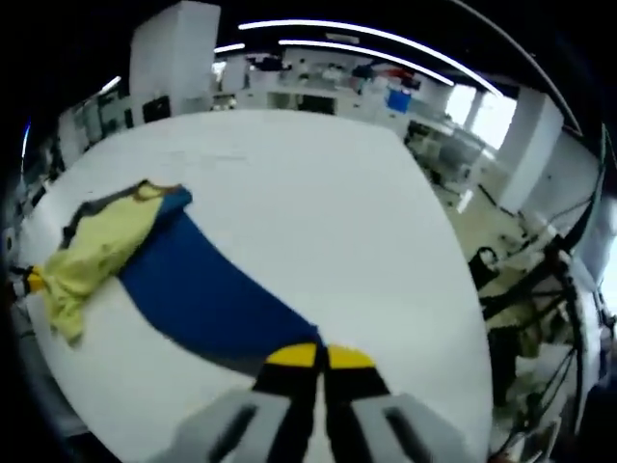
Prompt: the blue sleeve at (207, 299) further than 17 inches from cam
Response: no

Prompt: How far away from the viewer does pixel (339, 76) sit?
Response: Estimated at 161.8 inches.

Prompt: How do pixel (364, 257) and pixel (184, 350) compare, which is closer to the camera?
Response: Going with pixel (184, 350).

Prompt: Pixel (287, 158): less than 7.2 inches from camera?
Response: no

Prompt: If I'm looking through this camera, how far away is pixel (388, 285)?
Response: 9.0 inches.

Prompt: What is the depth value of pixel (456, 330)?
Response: It's roughly 7.7 inches from the lens.

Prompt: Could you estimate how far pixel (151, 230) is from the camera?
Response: It's roughly 9.1 inches from the lens.

